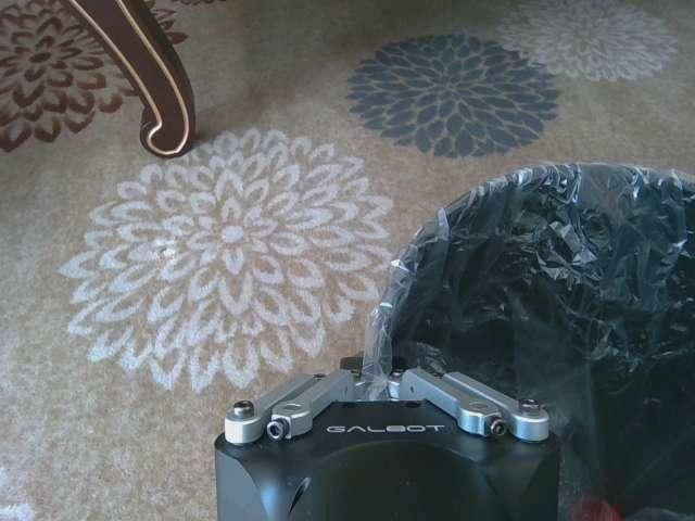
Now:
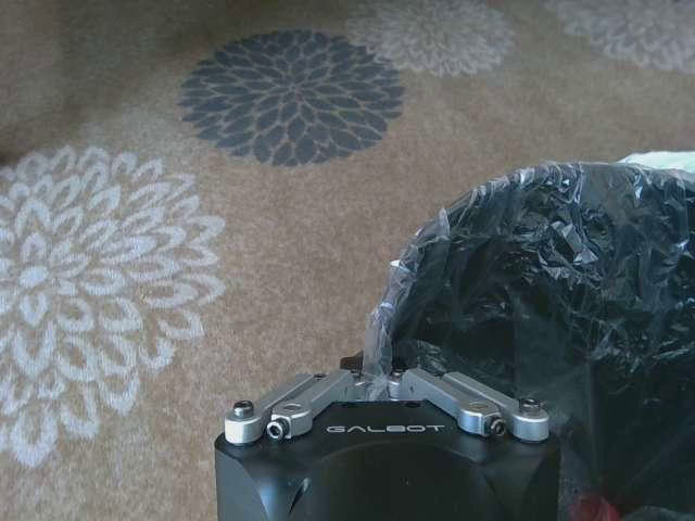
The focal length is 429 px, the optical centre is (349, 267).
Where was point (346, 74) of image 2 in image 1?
[501, 76]
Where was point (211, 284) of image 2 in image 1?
[383, 256]
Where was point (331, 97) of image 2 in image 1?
[487, 97]
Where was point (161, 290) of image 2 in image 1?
[339, 256]
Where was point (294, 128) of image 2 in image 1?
[453, 124]
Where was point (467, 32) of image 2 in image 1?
[624, 39]
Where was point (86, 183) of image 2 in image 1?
[270, 160]
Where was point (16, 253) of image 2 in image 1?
[218, 213]
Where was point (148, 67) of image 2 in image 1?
[317, 64]
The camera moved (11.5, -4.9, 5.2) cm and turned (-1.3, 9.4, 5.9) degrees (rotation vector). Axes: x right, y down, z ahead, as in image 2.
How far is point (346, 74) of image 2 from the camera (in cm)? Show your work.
Match in image 1: (501, 76)
Lens distortion: small
With the camera's turn undone = (501, 76) rotated by (1.3, -9.4, -5.9) degrees = (407, 61)
Parallax in x = 407 − 346 = 61 px
Pixels from centre = 407 − 349 = 58 px
Depth = (focal length × move right − pixels from centre × move ahead) / parallax = (429 × 11.5 − 58 × 5.2) / 61 = (4933.5 − 301.6) / 61 = 4631.9 / 61 = 75.9 cm
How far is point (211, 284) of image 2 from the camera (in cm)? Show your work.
Match in image 1: (383, 256)
Lens distortion: small
With the camera's turn undone = (383, 256) rotated by (1.3, -9.4, -5.9) degrees = (311, 246)
Parallax in x = 311 − 211 = 100 px
Pixels from centre = 311 − 349 = -38 px
Depth = (focal length × move right − pixels from centre × move ahead) / parallax = (429 × 11.5 − (-38) × 5.2) / 100 = (4933.5 − (-197.6)) / 100 = 5131.1 / 100 = 51.3 cm
